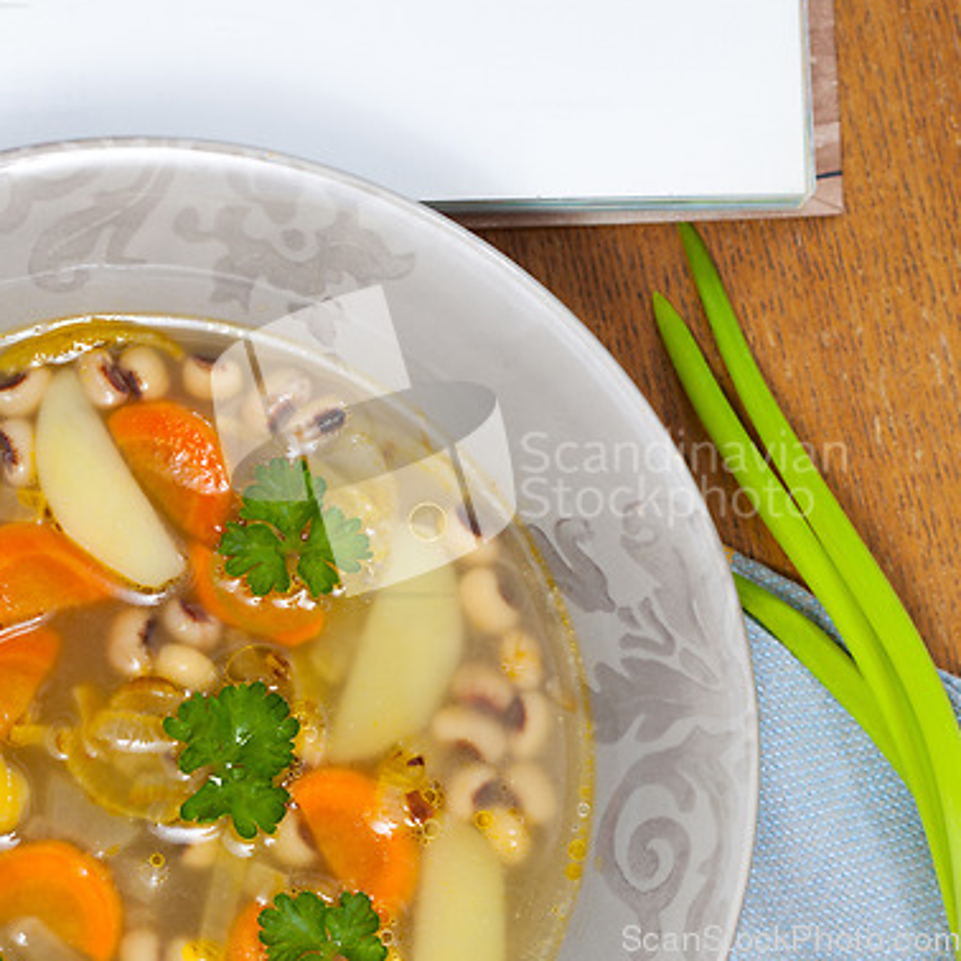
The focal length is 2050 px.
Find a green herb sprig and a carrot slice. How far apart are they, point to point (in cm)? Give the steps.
Green herb sprig: pixel (237, 756), depth ≈ 37.1 cm
Carrot slice: pixel (16, 580), depth ≈ 38.0 cm
Offset in the image plane ≈ 5.2 cm
Depth offset = 38.0 - 37.1 = 0.9 cm
Straight-line distance = √(offset in the image plane² + depth offset²) = √(5.2² + 0.9²) = 5.3 cm
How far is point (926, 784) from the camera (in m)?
0.397
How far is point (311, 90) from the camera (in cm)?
39.6
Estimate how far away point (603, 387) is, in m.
0.358
